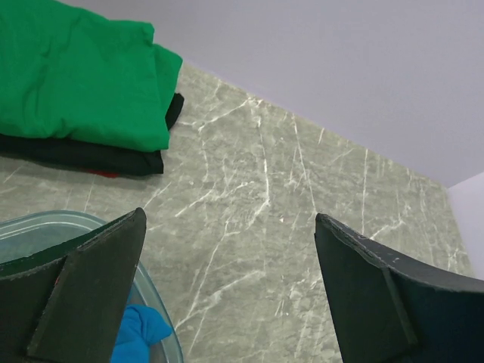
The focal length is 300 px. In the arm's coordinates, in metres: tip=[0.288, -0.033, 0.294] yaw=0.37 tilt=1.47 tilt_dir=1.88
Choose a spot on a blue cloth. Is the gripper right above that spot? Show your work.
Blue cloth: pixel (144, 327)
Spot straight below the gripper: (139, 296)
Offset right in the picture ≈ 0.008 m
Offset up in the picture ≈ -0.030 m
Picture right, in the arm's axes = (cos(yaw), sin(yaw)) = (cos(0.37), sin(0.37)) = (0.932, 0.362)
Picture up, in the arm's axes = (-sin(yaw), cos(yaw)) = (-0.362, 0.932)
Move = offset right × picture right + offset up × picture up = 0.008 × (0.932, 0.362) + (-0.030) × (-0.362, 0.932) = (0.018, -0.025) m
Goal = tip + move = (0.288, -0.033) + (0.018, -0.025) = (0.306, -0.058) m
Distance to move = √(0.018² + (-0.025)²) = 0.031 m
Lined up (within 0.02 m)? 0.031 ≥ 0.02, so no
